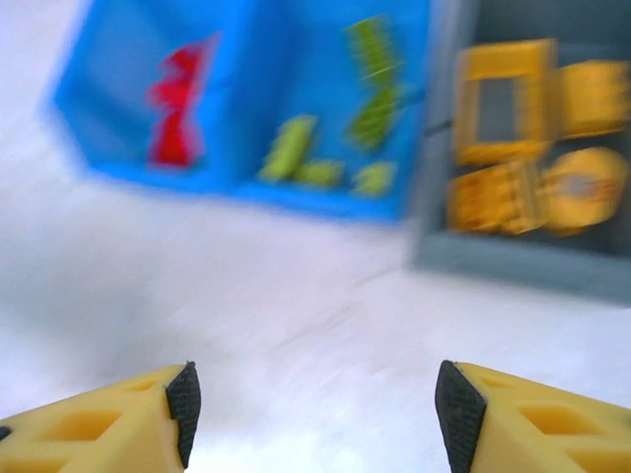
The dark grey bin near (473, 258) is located 21.4 cm from the end effector's fingertips.
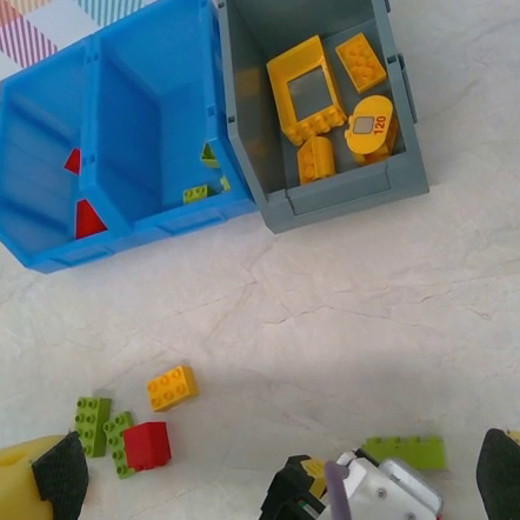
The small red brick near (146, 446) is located 40.5 cm from the end effector's fingertips.
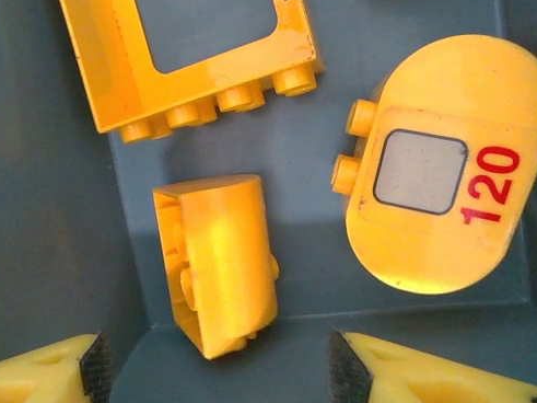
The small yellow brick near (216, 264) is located 3.0 cm from the end effector's fingertips.
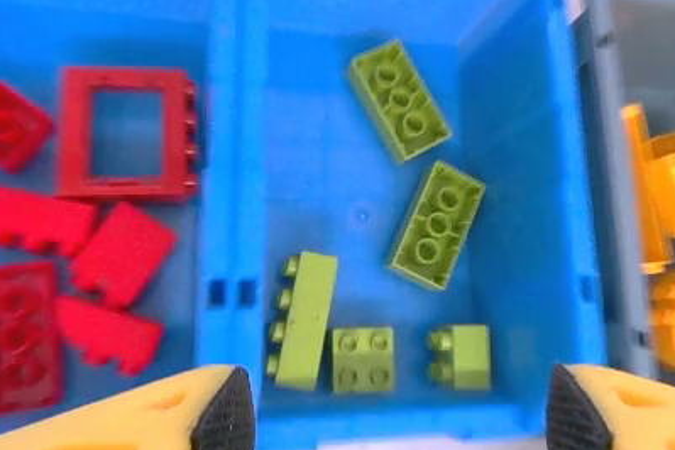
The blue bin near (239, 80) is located 19.1 cm from the end effector's fingertips.
